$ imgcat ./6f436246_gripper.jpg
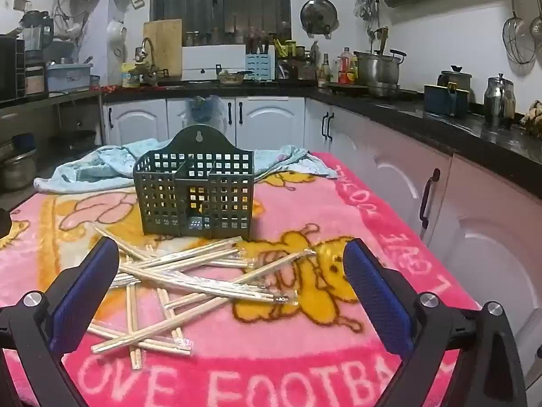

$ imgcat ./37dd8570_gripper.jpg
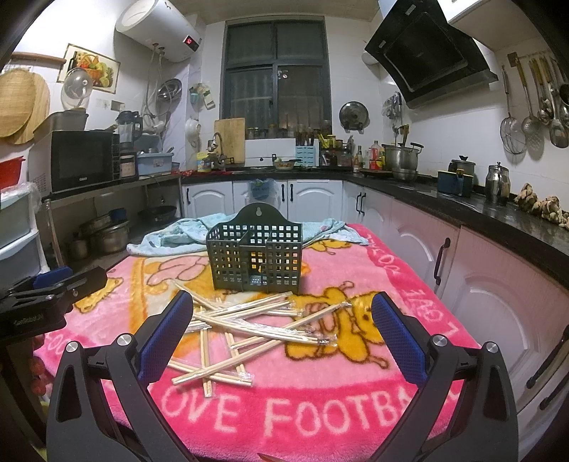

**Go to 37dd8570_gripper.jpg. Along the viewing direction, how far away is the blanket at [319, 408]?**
The camera is separated from the blanket at [319, 408] by 7.0in.

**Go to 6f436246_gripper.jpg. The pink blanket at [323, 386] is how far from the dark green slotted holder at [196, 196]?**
Taking depth into account, the dark green slotted holder at [196, 196] and the pink blanket at [323, 386] are 12.2in apart.

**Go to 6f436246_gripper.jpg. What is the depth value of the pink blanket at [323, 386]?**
The depth of the pink blanket at [323, 386] is 6.7in.

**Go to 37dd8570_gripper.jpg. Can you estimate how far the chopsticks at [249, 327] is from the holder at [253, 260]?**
Taking depth into account, the holder at [253, 260] and the chopsticks at [249, 327] are 5.7in apart.

